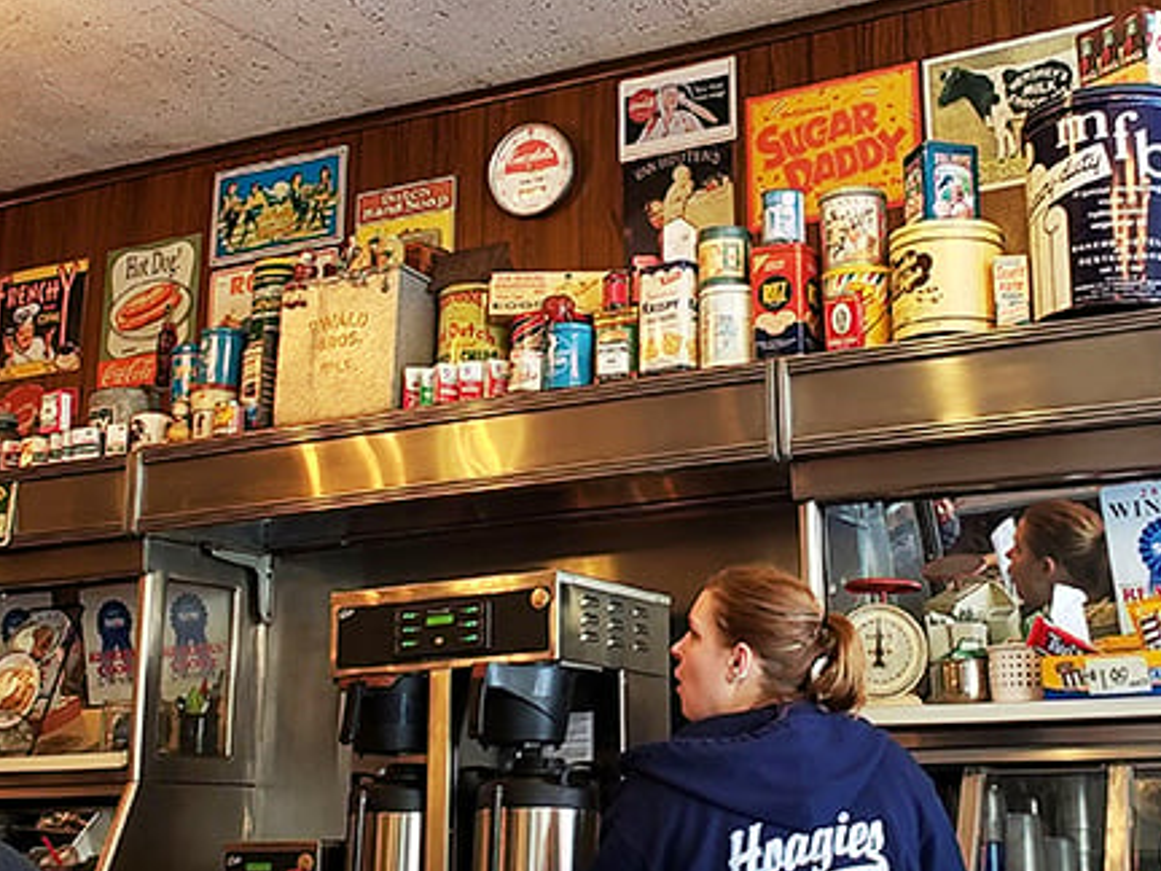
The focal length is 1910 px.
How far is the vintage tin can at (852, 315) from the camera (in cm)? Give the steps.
Endpoints: (855, 267), (855, 351)
Actual span ≈ 16.7 cm
Span in the image = 351 - 267 = 84 px
Depth = focal length * actual span / span in the image = 1910 * 16.7 / 84 = 379.7 cm
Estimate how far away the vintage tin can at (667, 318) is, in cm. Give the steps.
Endpoints: (667, 263), (667, 373)
Actual span ≈ 22.8 cm
Span in the image = 373 - 263 = 110 px
Depth = focal length * actual span / span in the image = 1910 * 22.8 / 110 = 395.9 cm
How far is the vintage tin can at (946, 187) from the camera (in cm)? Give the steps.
Endpoints: (940, 141), (940, 222)
Actual span ≈ 15.8 cm
Span in the image = 222 - 141 = 81 px
Depth = focal length * actual span / span in the image = 1910 * 15.8 / 81 = 372.6 cm
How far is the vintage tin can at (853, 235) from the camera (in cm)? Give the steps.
Endpoints: (853, 186), (853, 271)
Actual span ≈ 17.3 cm
Span in the image = 271 - 186 = 85 px
Depth = focal length * actual span / span in the image = 1910 * 17.3 / 85 = 388.7 cm
